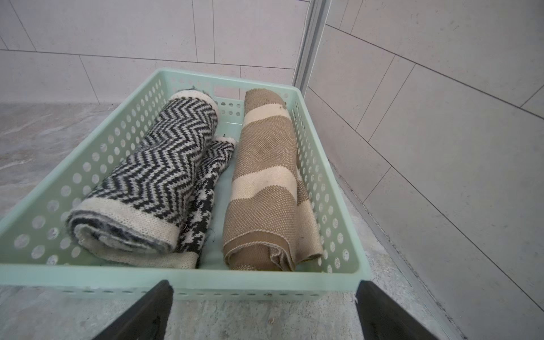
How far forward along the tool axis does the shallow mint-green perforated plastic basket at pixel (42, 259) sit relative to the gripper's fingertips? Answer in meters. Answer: 0.039 m.
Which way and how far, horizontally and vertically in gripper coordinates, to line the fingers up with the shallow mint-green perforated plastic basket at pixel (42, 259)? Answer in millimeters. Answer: Left: 172 mm, down: 31 mm.
